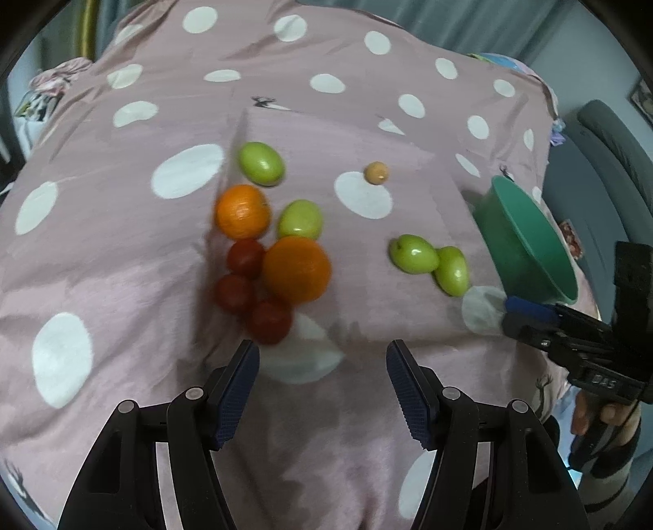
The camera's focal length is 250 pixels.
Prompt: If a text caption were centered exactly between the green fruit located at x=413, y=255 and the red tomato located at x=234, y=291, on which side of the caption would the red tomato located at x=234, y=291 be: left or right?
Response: left

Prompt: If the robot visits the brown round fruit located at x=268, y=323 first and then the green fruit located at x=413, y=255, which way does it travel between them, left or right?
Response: right

